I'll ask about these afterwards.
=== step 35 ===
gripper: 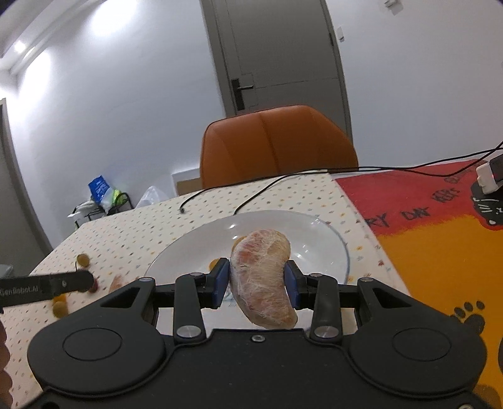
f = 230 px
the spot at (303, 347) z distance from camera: 5.1 centimetres
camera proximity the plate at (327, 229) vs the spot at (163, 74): the plate at (327, 229)
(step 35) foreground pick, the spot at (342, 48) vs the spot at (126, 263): the spot at (126, 263)
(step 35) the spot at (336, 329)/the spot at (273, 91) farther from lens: the spot at (273, 91)
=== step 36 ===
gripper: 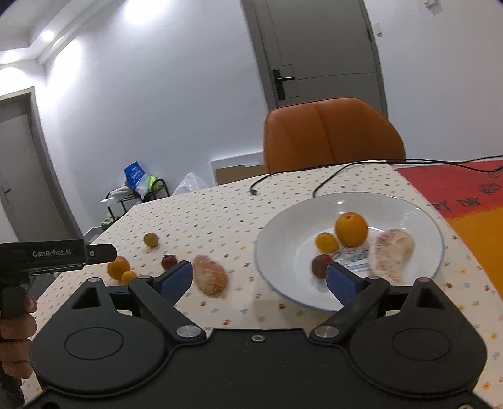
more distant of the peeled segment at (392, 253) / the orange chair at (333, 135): the orange chair
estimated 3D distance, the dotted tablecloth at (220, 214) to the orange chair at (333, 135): 46.6 centimetres
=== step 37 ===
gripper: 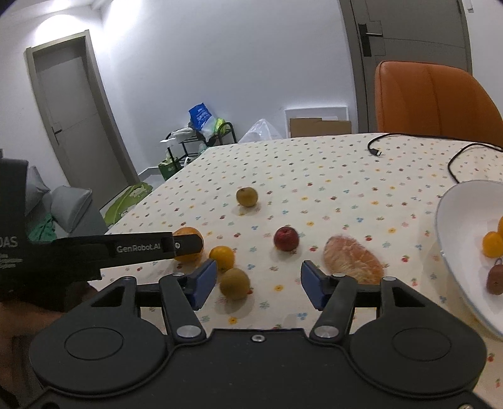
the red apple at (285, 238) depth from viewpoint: 22.1 centimetres
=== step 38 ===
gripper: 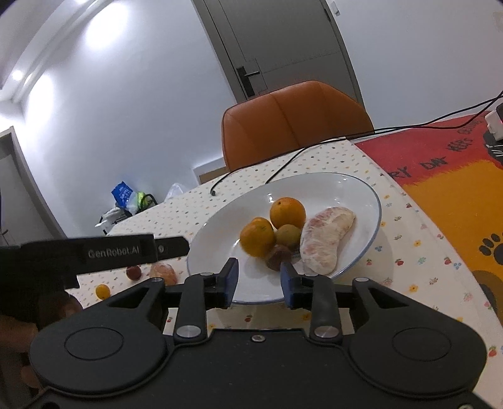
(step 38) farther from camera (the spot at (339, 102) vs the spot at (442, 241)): the spot at (339, 102)
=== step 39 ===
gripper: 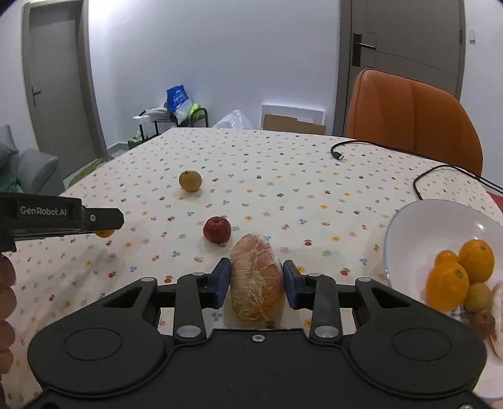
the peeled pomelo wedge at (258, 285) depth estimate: 11.4 centimetres
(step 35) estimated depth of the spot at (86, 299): 25.6 centimetres
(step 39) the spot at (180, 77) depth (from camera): 168.7 centimetres
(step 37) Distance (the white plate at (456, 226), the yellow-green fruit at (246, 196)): 24.6 centimetres
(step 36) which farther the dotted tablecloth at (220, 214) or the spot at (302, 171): the spot at (302, 171)
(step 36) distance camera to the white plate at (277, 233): 28.8 centimetres
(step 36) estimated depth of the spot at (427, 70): 79.0 centimetres
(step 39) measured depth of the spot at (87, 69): 167.0 centimetres
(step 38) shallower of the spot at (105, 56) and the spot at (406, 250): the spot at (406, 250)
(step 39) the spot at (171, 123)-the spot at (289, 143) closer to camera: the spot at (289, 143)
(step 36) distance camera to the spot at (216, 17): 131.2 centimetres
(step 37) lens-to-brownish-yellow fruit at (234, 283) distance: 18.5 centimetres
